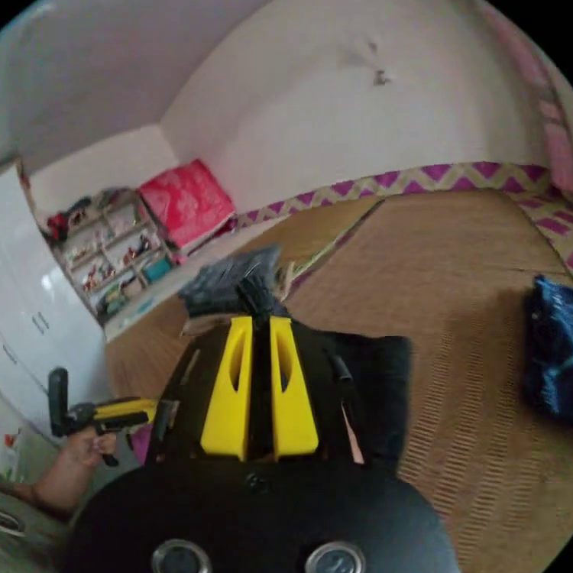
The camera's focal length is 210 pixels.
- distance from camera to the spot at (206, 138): 87.2 in
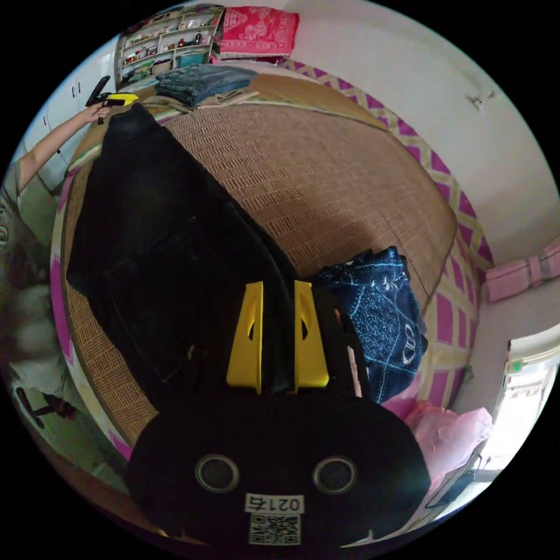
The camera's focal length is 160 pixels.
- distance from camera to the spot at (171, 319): 7.8 in
